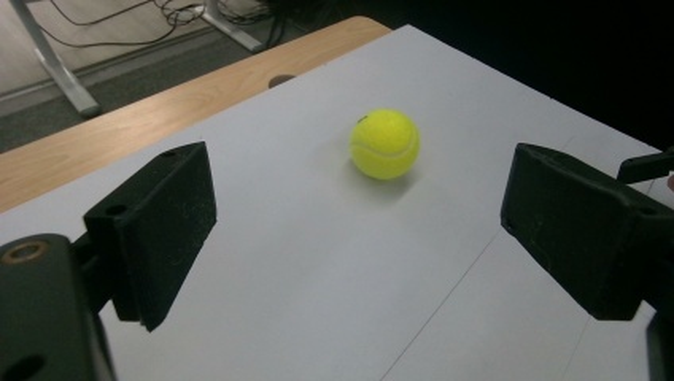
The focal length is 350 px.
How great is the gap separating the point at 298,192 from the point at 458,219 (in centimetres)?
15.3

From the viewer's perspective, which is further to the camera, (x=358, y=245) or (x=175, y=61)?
(x=175, y=61)

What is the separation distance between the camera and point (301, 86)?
0.434 m

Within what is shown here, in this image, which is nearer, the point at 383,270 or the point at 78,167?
the point at 383,270

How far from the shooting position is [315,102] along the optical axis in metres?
0.416

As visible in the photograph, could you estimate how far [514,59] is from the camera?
1051mm

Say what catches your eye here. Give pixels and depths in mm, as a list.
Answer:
- loose ball (385, 143): 298 mm

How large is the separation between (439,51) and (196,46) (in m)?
1.529

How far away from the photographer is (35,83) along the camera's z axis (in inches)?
54.59

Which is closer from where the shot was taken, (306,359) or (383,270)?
(306,359)

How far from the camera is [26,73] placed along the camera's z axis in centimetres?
141.9

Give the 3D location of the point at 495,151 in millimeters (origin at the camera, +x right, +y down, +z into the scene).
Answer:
(183, -44, 393)

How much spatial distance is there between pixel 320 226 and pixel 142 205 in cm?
23.8

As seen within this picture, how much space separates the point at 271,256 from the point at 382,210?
110 millimetres

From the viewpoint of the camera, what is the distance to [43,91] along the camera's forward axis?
1363 millimetres

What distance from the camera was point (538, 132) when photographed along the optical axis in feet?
1.385

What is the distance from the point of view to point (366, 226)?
30.7 centimetres

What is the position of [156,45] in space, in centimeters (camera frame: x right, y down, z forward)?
(-87.3, -70.9, 167.0)
